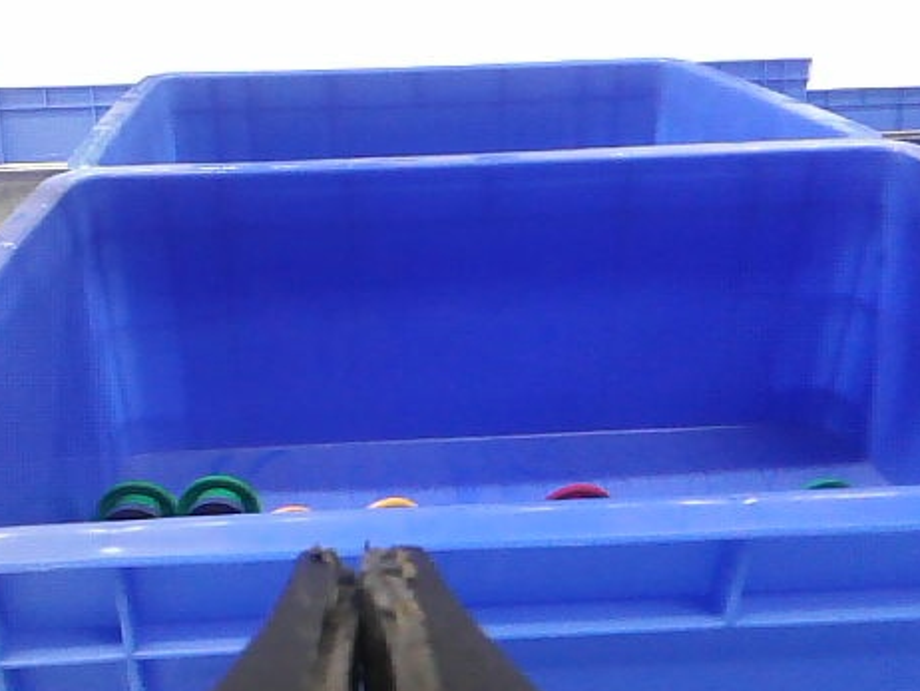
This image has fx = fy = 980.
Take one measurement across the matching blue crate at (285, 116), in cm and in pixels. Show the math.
Actual span ≈ 43.9 cm
Edge pixels: (101, 121), (791, 100)
Span in the image = √((791 - 101)² + (121 - 100)²) = 690 px
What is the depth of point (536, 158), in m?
0.482
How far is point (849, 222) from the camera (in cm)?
50.2
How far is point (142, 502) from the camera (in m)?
0.445
